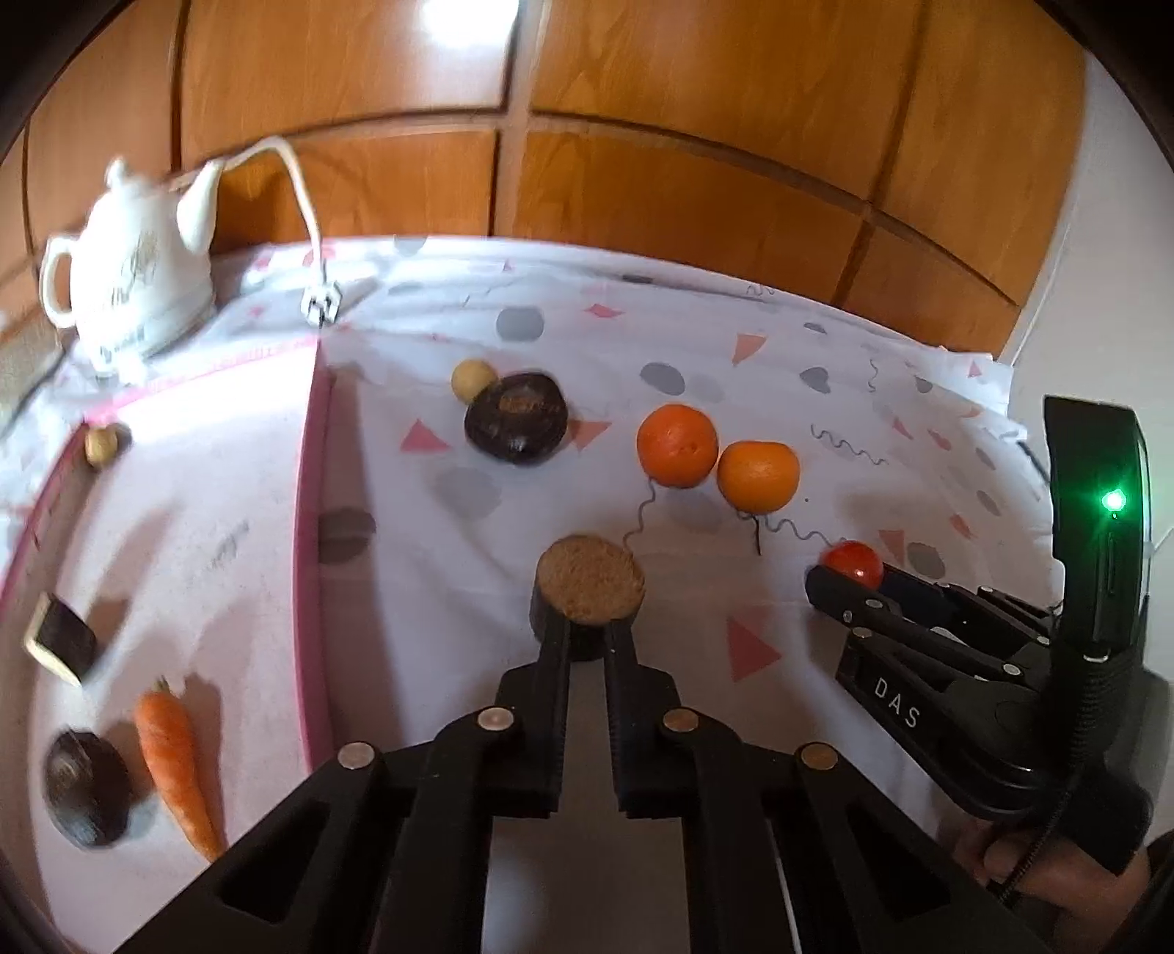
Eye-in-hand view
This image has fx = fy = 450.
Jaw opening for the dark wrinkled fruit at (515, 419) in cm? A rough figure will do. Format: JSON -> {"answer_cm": 4}
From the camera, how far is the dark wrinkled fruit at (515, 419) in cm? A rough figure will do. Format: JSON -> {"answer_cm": 20}
